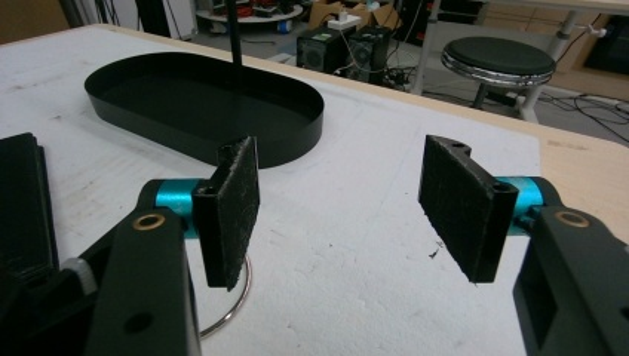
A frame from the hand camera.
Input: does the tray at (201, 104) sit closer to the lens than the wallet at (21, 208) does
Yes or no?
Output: No.
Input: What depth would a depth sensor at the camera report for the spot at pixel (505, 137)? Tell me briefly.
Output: Approximately 363 mm.
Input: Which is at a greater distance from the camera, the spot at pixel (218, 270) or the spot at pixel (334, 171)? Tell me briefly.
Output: It's the spot at pixel (334, 171).
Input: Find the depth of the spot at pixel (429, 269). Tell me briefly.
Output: The depth is 222 mm.
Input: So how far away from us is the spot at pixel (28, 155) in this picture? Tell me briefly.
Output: Close to 280 mm.
